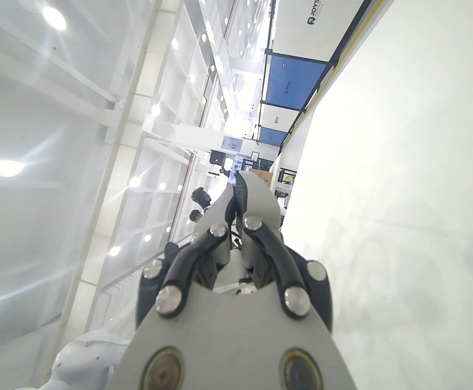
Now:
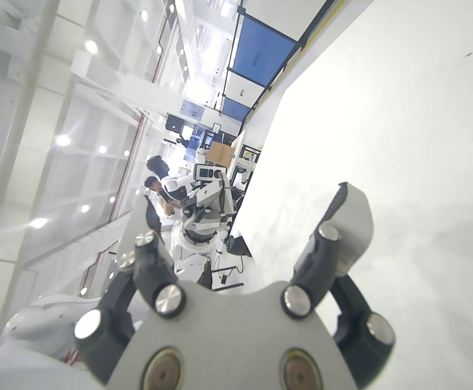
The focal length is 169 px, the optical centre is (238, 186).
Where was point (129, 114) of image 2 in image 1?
[182, 155]
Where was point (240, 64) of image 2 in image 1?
[272, 95]
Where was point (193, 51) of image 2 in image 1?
[231, 95]
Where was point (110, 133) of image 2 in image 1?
[167, 172]
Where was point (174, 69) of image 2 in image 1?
[216, 113]
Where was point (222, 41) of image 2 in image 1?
[255, 82]
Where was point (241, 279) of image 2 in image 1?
hidden
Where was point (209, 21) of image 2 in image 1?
[243, 69]
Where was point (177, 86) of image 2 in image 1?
[219, 125]
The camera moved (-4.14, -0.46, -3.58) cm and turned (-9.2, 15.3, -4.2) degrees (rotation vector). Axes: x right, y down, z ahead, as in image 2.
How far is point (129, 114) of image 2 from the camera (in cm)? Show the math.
Match in image 1: (182, 155)
Lens distortion: small
Corrected for the turn = (182, 155) rotated by (9.2, -15.3, 4.2) degrees = (125, 112)
Shift in x = 125 - 129 = -4 px, too small to triangulate
Depth by eye: about 433.0 cm
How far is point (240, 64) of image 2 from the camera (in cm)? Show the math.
Match in image 1: (272, 95)
Lens distortion: small
Corrected for the turn = (272, 95) rotated by (9.2, -15.3, 4.2) degrees = (236, 61)
Shift in x = 236 - 240 = -4 px, too small to triangulate
Depth by eye: about 317.3 cm
